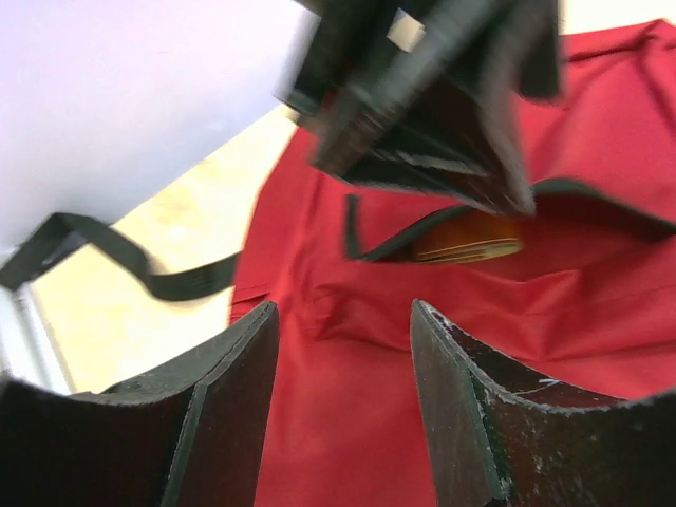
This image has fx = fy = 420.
[INFO] the fabric at (578, 306) distance (gripper tips): 14.8 cm
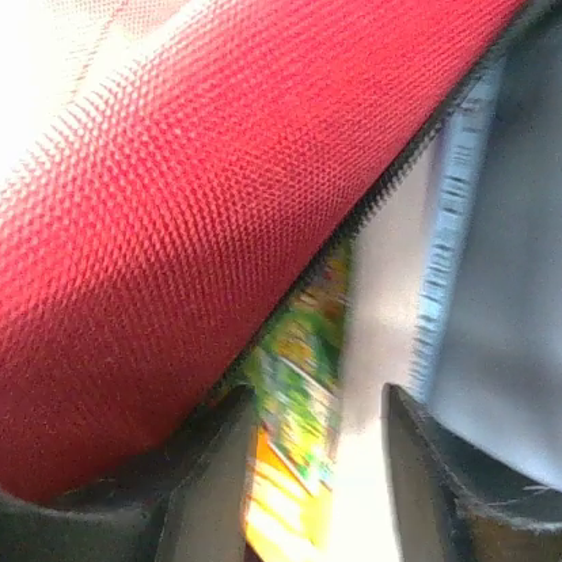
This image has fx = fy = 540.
[INFO] the fabric at (116, 175) distance (gripper tips): 8.6 cm
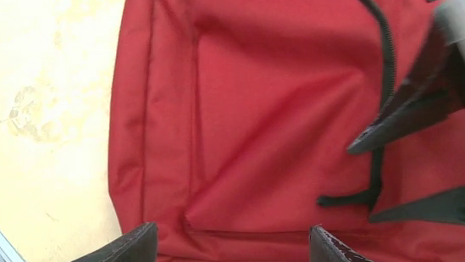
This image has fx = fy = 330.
[INFO] the bag at (249, 81) distance (gripper tips): 17.2 cm
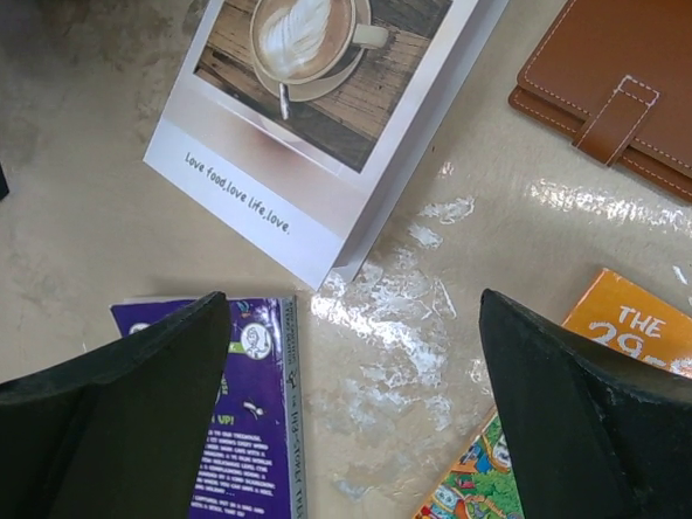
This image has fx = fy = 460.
[INFO] the book at (250, 475) distance (gripper tips): 21.4 cm
